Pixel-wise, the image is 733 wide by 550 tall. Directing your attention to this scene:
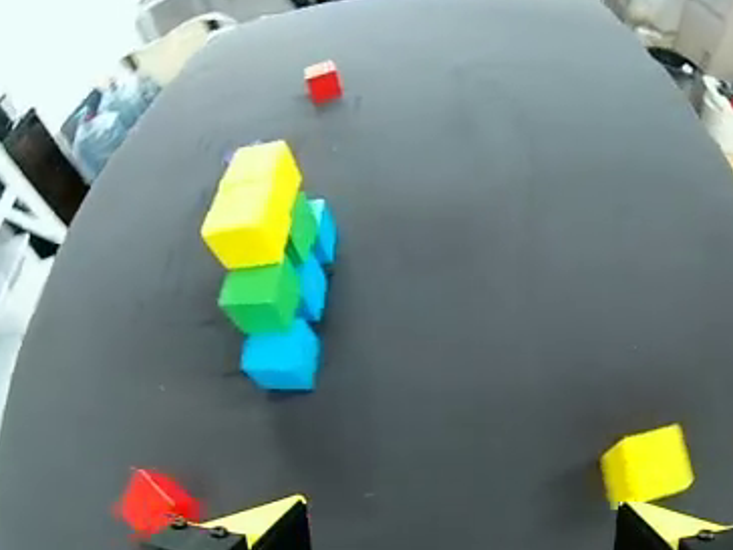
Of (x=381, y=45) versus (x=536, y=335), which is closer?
(x=536, y=335)

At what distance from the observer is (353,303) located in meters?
0.255

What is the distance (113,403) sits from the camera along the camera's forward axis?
0.256 metres

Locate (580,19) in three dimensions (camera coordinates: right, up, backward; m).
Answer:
(0.273, 0.386, -0.474)

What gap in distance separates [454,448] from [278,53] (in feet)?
1.804

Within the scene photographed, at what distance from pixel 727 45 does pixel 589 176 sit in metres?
1.779

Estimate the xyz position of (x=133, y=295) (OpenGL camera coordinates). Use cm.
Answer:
(-19.2, -0.8, -31.1)

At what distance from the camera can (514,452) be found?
0.183 meters

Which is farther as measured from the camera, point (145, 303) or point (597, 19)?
point (597, 19)

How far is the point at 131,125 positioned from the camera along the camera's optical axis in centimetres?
184.6

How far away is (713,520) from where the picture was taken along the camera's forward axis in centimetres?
13.1

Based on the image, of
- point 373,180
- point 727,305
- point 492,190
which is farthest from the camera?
point 373,180

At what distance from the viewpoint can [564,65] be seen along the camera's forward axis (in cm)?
38.8

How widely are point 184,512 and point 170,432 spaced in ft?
0.190

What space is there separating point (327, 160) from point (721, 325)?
0.317 m

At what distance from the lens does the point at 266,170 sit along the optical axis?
0.205 meters

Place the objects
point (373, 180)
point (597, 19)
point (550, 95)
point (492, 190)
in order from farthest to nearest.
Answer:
point (597, 19) → point (550, 95) → point (373, 180) → point (492, 190)

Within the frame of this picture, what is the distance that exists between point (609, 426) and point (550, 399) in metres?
0.034

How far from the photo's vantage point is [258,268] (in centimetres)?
20.7

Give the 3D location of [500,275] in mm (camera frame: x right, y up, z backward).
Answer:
(79, 1, -245)

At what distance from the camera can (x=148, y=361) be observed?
269mm

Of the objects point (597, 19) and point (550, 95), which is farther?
point (597, 19)

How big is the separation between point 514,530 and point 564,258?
164 millimetres
